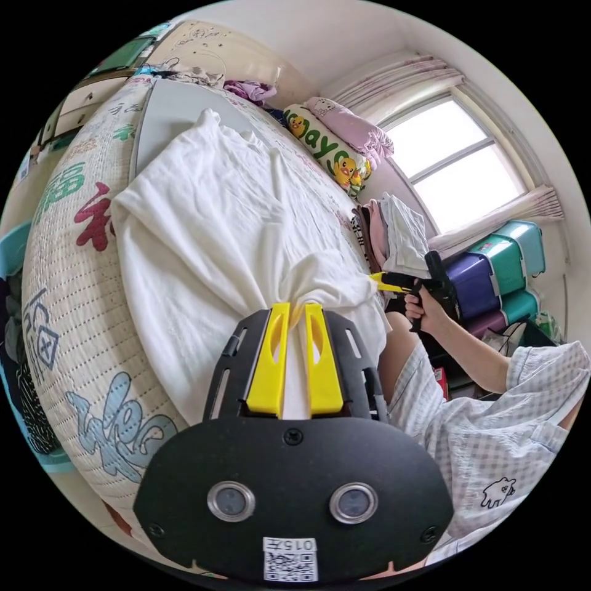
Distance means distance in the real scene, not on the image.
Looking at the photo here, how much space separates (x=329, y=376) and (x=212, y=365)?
0.103 meters

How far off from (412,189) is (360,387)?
6.855ft

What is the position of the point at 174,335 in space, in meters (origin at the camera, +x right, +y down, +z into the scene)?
(-0.097, 0.027, 0.114)

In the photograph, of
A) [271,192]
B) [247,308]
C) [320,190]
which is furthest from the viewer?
[320,190]

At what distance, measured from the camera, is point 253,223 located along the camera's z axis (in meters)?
0.233

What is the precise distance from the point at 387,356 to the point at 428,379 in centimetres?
16.9

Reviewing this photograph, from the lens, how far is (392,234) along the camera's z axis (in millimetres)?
656

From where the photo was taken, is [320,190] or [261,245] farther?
[320,190]

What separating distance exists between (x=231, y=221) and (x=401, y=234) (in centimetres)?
72.7

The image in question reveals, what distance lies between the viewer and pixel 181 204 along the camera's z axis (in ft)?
0.430

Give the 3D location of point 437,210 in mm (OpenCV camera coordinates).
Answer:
(1568, -1017, 1384)

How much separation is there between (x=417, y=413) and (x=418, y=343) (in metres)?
0.252

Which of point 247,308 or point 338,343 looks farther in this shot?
point 247,308

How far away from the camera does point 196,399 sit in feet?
0.351

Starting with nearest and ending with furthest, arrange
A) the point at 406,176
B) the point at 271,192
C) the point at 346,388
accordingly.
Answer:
the point at 346,388
the point at 271,192
the point at 406,176

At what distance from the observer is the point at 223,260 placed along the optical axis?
0.524 feet

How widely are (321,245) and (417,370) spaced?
0.503 meters

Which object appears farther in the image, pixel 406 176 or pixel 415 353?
pixel 406 176

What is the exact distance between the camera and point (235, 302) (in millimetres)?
164

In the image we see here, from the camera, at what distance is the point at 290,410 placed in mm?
160

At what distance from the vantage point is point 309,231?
13.96 inches

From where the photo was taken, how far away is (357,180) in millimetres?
1216

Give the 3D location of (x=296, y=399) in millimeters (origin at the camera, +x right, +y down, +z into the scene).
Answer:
(-1, 106, 169)
